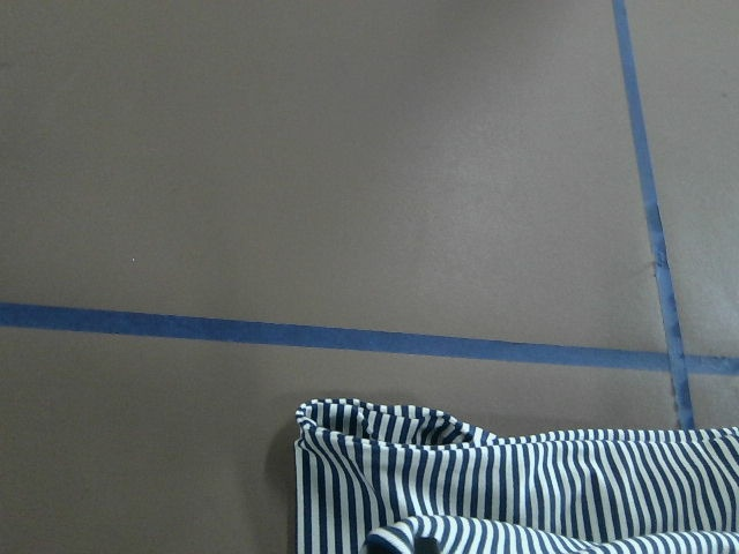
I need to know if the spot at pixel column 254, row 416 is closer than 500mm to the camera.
yep
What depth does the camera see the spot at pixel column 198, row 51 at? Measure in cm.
28.2cm
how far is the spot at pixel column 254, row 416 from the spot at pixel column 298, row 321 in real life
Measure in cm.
4.6cm
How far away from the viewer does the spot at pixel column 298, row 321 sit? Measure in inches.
9.8in
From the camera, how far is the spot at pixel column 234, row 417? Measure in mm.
230mm
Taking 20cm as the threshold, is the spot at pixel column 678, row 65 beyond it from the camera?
yep
